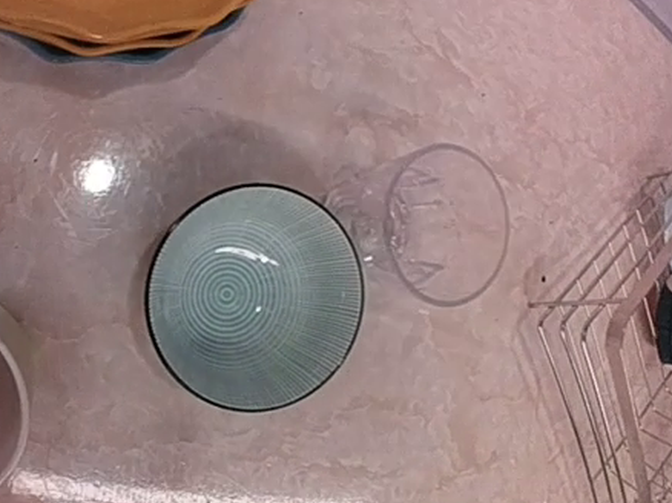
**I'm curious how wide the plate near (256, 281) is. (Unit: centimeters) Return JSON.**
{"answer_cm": 11.1}

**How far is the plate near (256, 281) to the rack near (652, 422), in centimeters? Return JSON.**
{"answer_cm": 51.4}

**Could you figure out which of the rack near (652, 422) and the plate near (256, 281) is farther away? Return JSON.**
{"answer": "rack"}

